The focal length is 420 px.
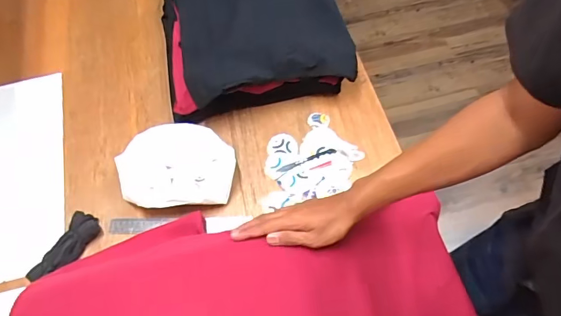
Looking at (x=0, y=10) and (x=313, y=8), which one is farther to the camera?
(x=0, y=10)

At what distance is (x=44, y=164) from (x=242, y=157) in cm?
37.3

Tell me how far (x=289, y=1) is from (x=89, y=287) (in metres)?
0.62

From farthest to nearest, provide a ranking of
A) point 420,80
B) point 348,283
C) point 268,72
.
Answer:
1. point 420,80
2. point 268,72
3. point 348,283

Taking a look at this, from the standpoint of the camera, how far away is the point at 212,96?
0.74m

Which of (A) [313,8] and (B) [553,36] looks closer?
(B) [553,36]

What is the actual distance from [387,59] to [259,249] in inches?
57.93

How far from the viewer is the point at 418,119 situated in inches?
66.81

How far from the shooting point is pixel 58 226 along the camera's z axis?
78.3 cm

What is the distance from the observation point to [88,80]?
89.5cm

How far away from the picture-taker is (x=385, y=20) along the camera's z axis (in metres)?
2.00

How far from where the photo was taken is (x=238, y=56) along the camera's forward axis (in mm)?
769

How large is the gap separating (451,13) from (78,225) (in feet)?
6.45

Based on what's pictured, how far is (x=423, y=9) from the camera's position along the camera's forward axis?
204.5 centimetres

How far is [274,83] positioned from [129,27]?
0.40 meters

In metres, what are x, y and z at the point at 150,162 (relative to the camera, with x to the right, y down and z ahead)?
(-0.229, 0.008, 0.759)

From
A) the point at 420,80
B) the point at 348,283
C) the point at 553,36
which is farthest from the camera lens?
the point at 420,80

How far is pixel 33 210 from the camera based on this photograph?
2.657ft

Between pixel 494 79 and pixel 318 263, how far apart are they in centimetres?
155.3

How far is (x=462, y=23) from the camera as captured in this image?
2.00 meters

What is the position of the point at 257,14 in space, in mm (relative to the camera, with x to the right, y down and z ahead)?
(-43, -278, 816)

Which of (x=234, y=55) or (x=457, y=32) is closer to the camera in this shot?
(x=234, y=55)

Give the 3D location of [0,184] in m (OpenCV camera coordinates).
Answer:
(-0.530, 0.051, 0.830)
